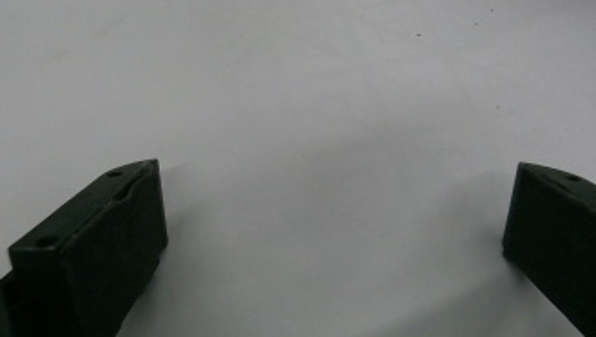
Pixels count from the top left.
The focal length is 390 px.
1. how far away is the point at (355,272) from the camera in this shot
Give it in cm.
13.5 cm.
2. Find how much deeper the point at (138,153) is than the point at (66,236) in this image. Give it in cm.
8.4 cm.
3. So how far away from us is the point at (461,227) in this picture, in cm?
14.7 cm.
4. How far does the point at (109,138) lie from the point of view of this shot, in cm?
15.2 cm.
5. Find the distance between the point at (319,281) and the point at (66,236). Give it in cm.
8.5 cm.
